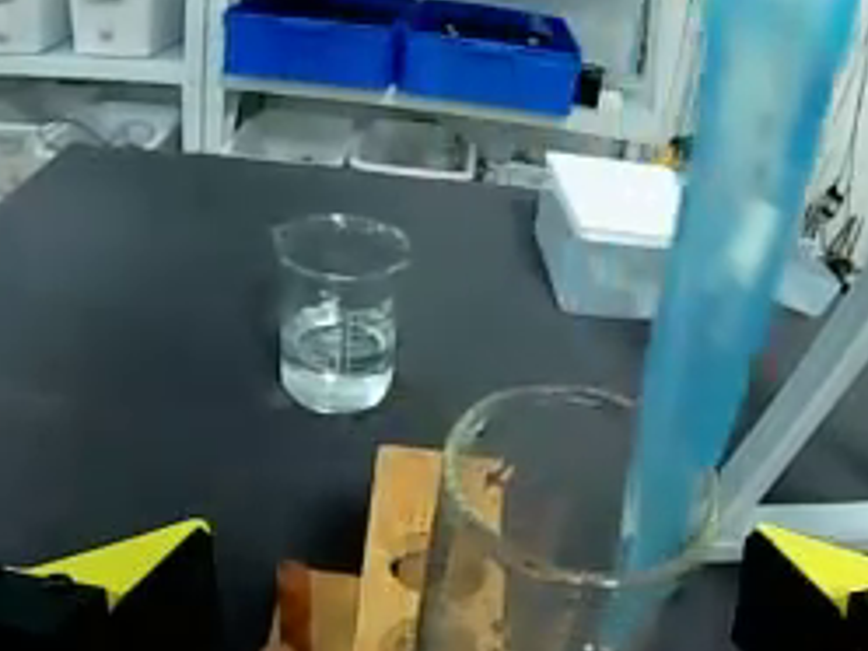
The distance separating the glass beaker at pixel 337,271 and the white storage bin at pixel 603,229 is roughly 17.4 centimetres.
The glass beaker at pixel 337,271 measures 5.3 centimetres across.
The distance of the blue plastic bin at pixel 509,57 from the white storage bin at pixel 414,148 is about 52.5 centimetres.
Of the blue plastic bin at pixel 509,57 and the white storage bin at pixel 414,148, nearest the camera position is the blue plastic bin.
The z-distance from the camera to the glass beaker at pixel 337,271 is 36.2 centimetres.
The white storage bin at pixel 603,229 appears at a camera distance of 45.2 centimetres.
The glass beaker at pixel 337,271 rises 8.0 centimetres from the table.
